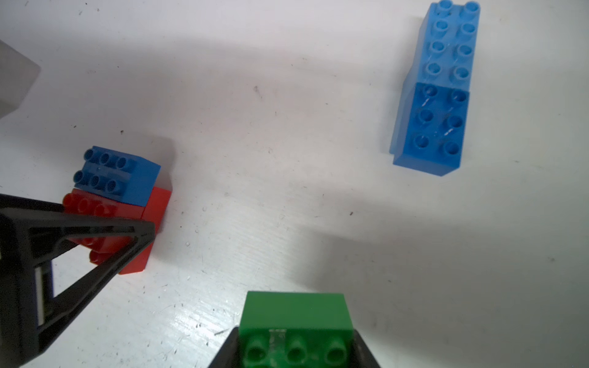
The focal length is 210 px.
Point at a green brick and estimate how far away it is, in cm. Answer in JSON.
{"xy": [295, 327], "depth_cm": 7.3}
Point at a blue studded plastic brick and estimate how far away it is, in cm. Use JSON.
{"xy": [117, 175], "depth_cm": 13.6}
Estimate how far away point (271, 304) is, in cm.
8.3
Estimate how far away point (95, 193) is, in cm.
13.6
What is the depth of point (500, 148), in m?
0.138
